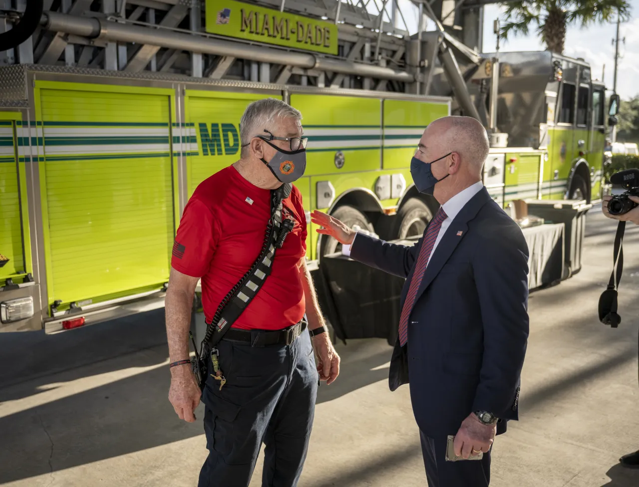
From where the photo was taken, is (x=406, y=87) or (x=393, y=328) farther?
(x=406, y=87)

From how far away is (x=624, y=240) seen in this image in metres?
11.1

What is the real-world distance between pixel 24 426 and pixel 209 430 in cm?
244

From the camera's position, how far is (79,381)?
5074 millimetres

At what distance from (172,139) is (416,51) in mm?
4261

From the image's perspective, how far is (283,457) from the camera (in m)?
2.63

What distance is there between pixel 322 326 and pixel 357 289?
106 inches

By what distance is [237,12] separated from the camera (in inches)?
230

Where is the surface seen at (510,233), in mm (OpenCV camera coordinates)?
(633, -32, 2164)

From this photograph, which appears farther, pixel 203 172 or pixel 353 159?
pixel 353 159

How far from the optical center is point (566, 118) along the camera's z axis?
10977mm

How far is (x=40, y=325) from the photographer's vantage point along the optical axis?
4.34 metres

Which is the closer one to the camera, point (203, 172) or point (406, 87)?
point (203, 172)

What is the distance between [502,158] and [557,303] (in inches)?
98.9

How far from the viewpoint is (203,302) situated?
8.41 feet

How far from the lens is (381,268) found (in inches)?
113

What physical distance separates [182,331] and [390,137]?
5.34 metres

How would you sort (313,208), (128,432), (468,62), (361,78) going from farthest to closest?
(468,62)
(361,78)
(313,208)
(128,432)

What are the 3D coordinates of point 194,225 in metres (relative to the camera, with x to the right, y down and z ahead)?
(-0.45, -0.06, 2.34)

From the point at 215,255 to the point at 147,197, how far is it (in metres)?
2.68

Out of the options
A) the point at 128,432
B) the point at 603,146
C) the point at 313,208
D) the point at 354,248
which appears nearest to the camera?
the point at 354,248

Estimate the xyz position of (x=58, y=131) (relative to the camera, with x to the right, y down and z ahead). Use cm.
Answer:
(-173, -74, 433)

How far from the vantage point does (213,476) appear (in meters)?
2.42
